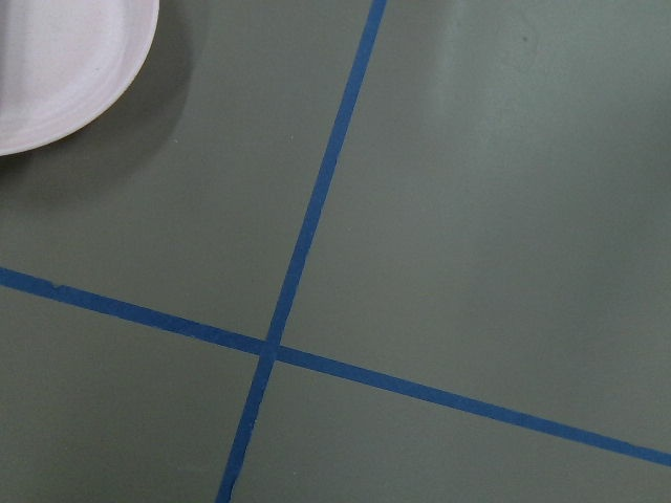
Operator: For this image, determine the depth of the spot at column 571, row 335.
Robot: 378 mm
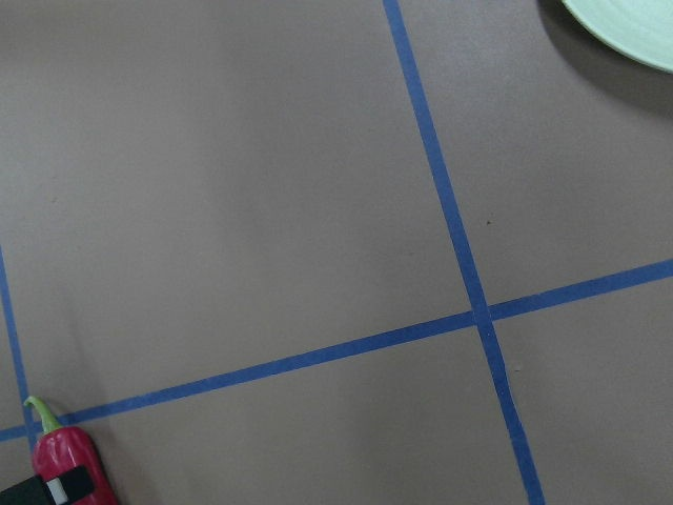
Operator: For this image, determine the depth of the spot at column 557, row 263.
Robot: 308 mm
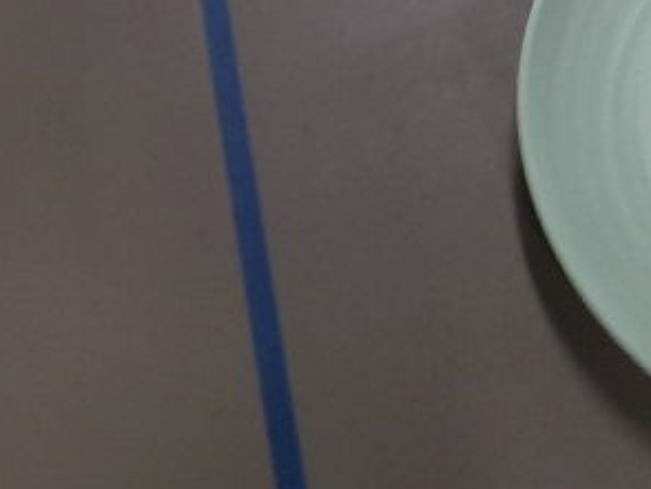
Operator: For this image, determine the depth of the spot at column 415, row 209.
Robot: 346 mm
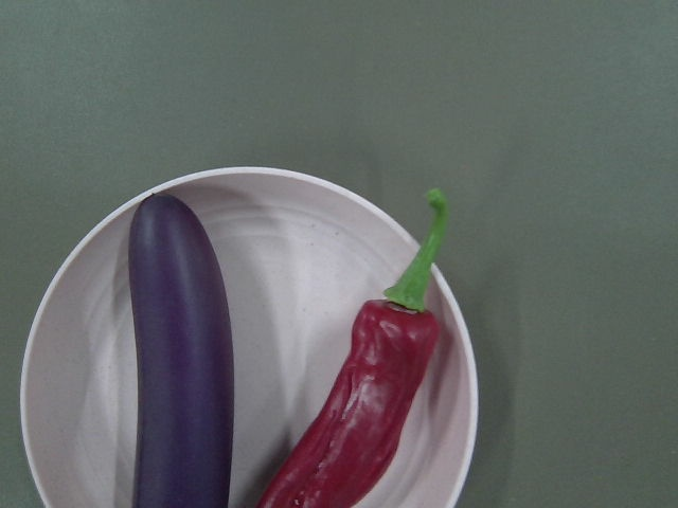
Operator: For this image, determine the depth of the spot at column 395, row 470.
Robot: 223 mm
